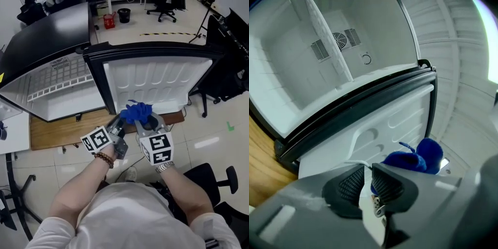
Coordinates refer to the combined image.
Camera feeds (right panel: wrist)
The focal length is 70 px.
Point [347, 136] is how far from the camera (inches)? 4.4 inches
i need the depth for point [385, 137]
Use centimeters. 18.7 centimeters
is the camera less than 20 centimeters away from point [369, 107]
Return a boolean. true
